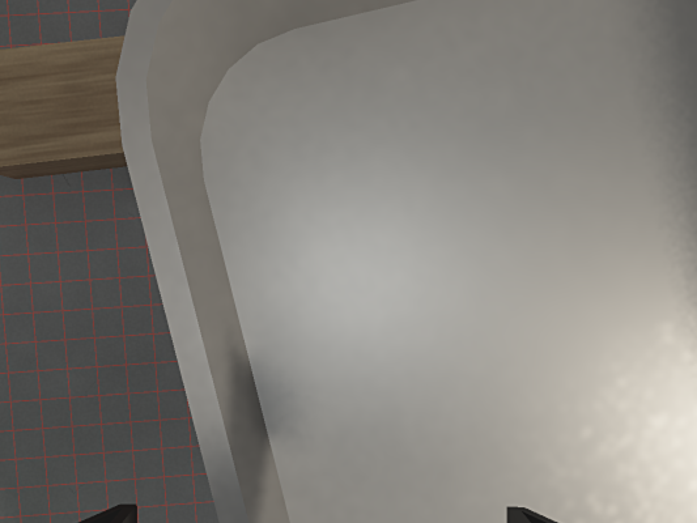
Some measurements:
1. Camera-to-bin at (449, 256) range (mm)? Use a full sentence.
In this image, the depth of the bin at (449, 256) is roughly 148 millimeters.
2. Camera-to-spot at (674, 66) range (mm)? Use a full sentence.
In this image, the depth of the spot at (674, 66) is roughly 152 millimeters.
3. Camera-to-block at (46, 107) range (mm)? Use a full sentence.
In this image, the depth of the block at (46, 107) is roughly 125 millimeters.
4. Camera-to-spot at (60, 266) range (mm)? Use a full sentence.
In this image, the depth of the spot at (60, 266) is roughly 142 millimeters.
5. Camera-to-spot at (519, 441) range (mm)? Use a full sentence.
In this image, the depth of the spot at (519, 441) is roughly 150 millimeters.
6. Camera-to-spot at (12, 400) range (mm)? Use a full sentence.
In this image, the depth of the spot at (12, 400) is roughly 141 millimeters.
